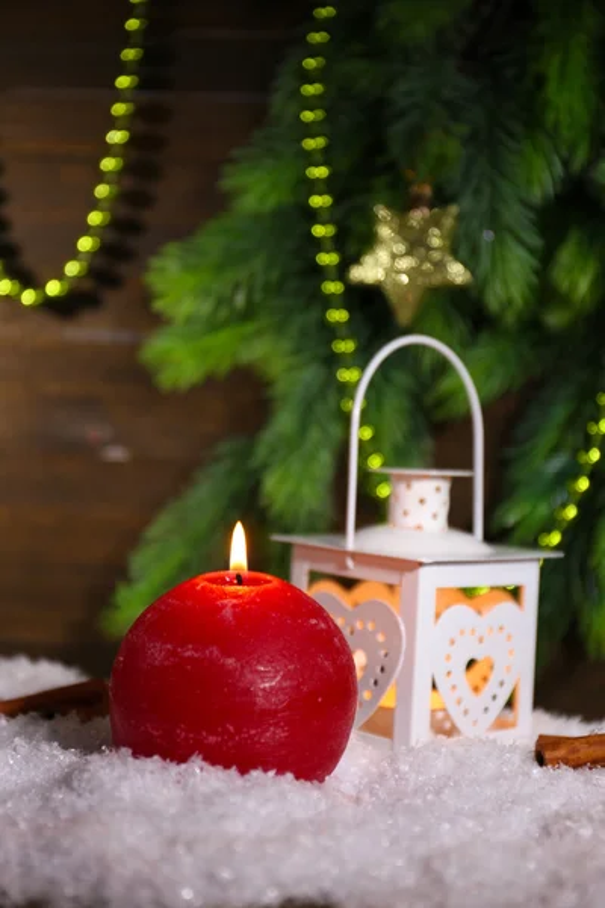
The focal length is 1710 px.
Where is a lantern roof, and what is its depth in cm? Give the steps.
Location: (416, 554)
Edges: (274, 539), (558, 557)
Span in the image = √((558 - 274)² + (557 - 539)²) = 285 px
True span ≈ 10.7 cm
Distance from the camera = focal length × true span / span in the image = 1710 × 10.7 / 285 = 64.2 cm
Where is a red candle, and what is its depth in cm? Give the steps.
Location: (235, 677)
Edges: (114, 665), (356, 692)
Span in the image = √((356 - 114)² + (692 - 665)²) = 244 px
True span ≈ 7.7 cm
Distance from the camera = focal length × true span / span in the image = 1710 × 7.7 / 244 = 54.0 cm
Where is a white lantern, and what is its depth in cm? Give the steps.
Location: (430, 601)
Edges: (372, 359), (463, 734)
Span in the image = √((463 - 372)² + (734 - 359)²) = 386 px
True span ≈ 14.3 cm
Distance from the camera = focal length × true span / span in the image = 1710 × 14.3 / 386 = 63.3 cm
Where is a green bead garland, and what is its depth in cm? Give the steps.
Location: (327, 233)
Edges: (313, 11), (381, 497)
Span in the image = √((381 - 313)² + (497 - 11)²) = 491 px
True span ≈ 21.9 cm
Distance from the camera = focal length × true span / span in the image = 1710 × 21.9 / 491 = 76.3 cm
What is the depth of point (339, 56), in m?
0.770
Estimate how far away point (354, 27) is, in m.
0.778
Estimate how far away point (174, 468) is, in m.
0.843
